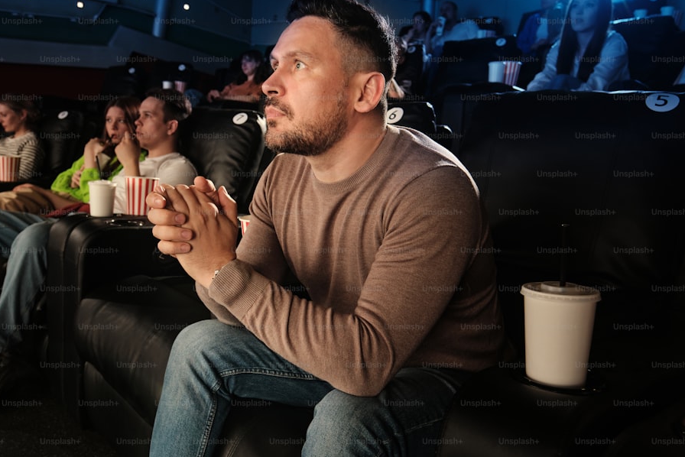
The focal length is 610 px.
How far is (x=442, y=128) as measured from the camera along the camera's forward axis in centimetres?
199

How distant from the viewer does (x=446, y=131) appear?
198 cm

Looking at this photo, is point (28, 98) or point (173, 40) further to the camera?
point (173, 40)

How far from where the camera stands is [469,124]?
158 cm

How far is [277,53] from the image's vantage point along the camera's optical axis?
113cm

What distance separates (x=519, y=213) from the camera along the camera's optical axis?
1.36m

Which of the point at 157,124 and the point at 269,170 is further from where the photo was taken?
the point at 157,124

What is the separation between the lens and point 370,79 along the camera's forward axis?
113cm

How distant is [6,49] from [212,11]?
9.50 feet

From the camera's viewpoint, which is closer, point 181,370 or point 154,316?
point 181,370

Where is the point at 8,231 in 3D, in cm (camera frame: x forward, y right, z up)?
(210, -116, -1)

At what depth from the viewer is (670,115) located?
1237 mm

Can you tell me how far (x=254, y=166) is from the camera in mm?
2269

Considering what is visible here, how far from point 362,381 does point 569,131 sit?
31.0 inches

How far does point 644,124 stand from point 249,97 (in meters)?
3.33

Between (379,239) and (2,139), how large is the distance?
3.09 meters

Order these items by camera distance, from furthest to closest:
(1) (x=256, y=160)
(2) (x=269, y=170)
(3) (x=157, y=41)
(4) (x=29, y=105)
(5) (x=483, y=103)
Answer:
(3) (x=157, y=41) > (4) (x=29, y=105) > (1) (x=256, y=160) > (5) (x=483, y=103) > (2) (x=269, y=170)

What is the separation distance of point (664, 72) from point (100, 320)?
3502 mm

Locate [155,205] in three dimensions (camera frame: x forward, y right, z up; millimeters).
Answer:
(987, -303, 38)

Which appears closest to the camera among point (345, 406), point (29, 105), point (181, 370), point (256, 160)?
point (345, 406)

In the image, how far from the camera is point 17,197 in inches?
91.6

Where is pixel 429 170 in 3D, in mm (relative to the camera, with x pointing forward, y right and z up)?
(995, 140, 93)

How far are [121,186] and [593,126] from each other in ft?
5.58
